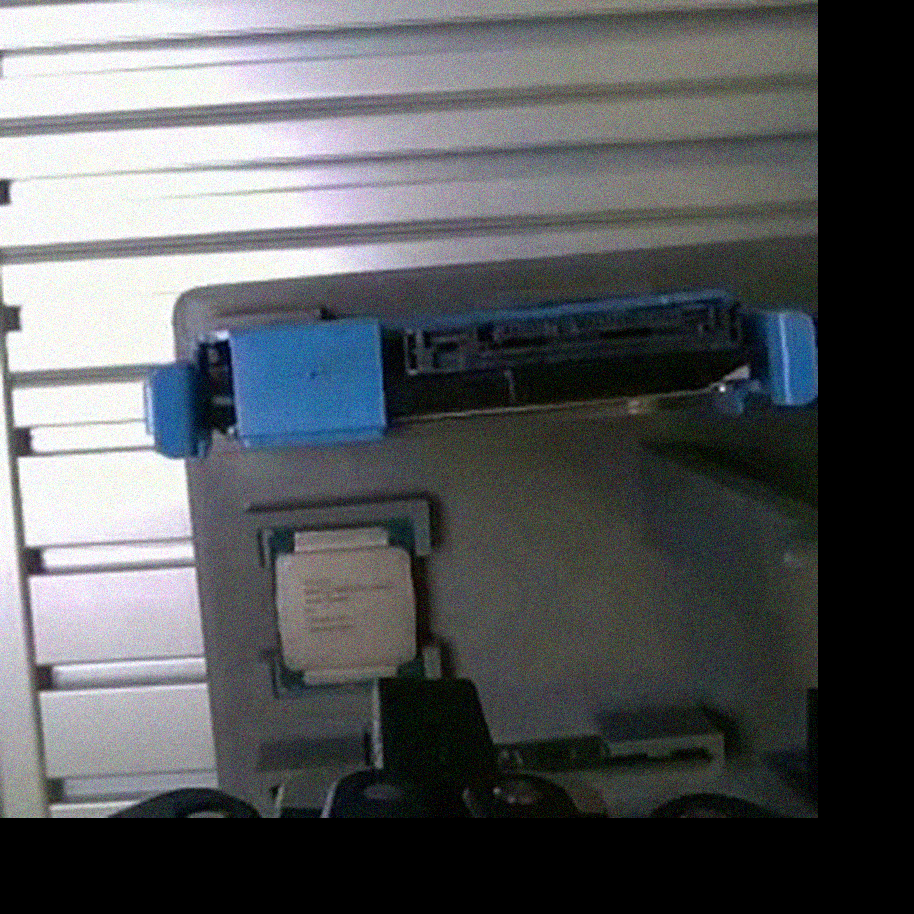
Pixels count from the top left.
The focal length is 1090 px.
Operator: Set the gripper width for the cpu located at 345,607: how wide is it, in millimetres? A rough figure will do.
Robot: about 43 mm
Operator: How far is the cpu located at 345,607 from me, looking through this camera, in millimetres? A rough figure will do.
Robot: about 335 mm
